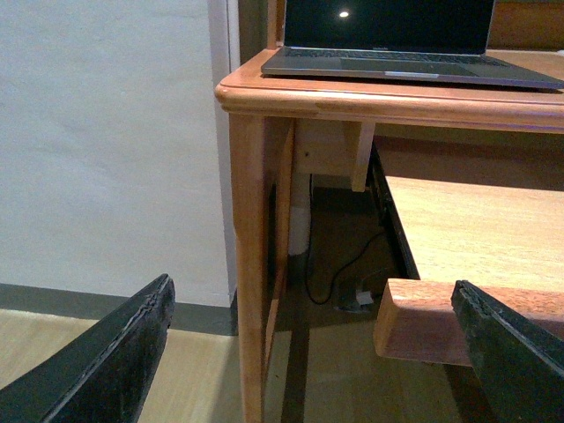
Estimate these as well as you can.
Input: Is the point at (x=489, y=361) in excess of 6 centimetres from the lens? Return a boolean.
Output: true
